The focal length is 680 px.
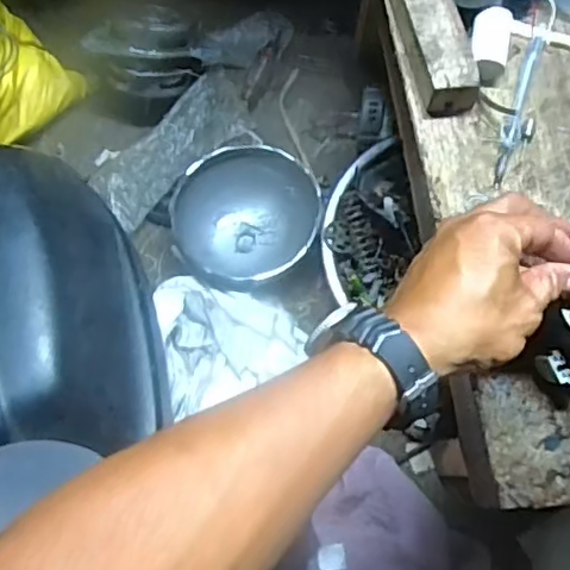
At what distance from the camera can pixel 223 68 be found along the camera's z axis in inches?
34.07

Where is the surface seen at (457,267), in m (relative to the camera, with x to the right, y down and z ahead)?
(0.094, -0.011, 0.379)

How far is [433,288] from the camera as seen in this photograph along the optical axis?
0.378 metres

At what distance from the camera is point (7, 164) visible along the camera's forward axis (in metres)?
0.579

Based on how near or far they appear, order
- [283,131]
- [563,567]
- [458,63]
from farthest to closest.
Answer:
[283,131], [563,567], [458,63]

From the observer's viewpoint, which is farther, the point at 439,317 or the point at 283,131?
the point at 283,131

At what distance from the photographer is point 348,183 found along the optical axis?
781 millimetres

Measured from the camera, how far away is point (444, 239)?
394 millimetres

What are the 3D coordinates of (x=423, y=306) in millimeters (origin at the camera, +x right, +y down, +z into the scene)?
(74, 10, 374)

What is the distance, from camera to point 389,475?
0.769m

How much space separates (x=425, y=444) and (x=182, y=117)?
48.5cm

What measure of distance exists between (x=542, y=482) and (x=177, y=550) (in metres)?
0.293

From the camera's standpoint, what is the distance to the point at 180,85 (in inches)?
33.13

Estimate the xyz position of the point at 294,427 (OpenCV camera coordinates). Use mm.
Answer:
(4, 65, 323)

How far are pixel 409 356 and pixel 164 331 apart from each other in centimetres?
41.5

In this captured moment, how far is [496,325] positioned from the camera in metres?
0.370

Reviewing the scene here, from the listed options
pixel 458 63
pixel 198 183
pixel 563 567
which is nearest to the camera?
pixel 458 63

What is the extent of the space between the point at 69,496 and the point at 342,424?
128 millimetres

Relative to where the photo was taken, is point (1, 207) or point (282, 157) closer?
point (1, 207)

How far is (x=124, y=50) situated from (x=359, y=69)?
327 mm

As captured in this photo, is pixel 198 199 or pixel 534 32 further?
pixel 198 199

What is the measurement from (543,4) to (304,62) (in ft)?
1.372

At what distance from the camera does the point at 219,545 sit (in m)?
0.290
